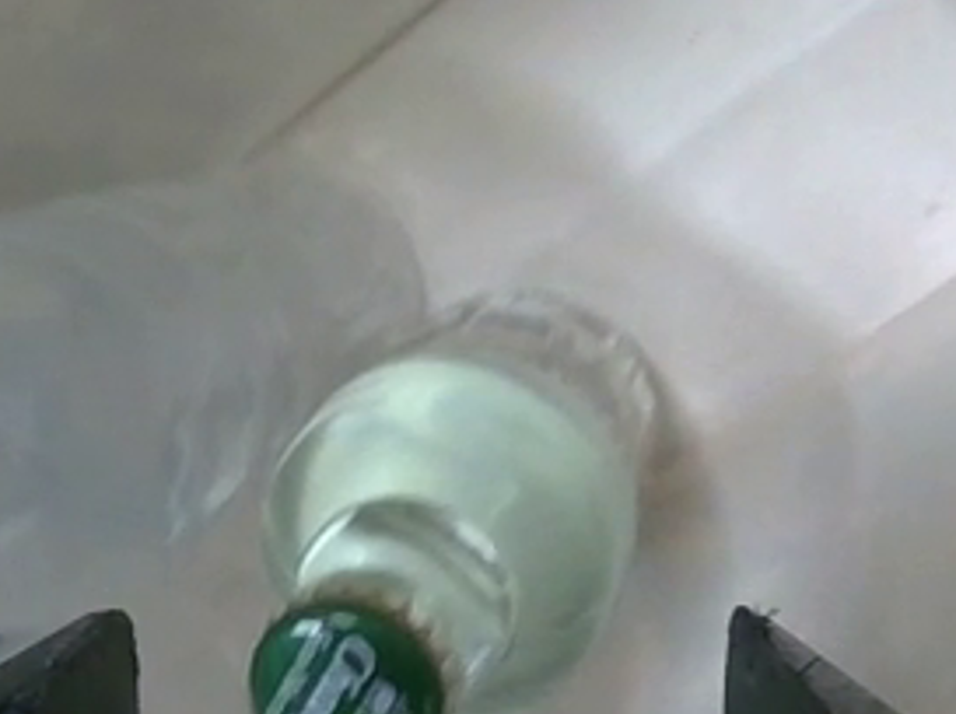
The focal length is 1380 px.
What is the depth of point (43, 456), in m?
0.185
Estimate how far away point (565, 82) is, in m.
0.318
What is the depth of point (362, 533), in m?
0.201
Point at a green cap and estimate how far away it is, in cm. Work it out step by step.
Location: (348, 691)
Edge pixels: (250, 691), (442, 691)
Size in pixels = 442 - 250 = 192 px
Physical size ≈ 2.6 cm
Depth = focal length × physical size / size in pixels = 1380 × 2.6 / 192 = 18.7 cm
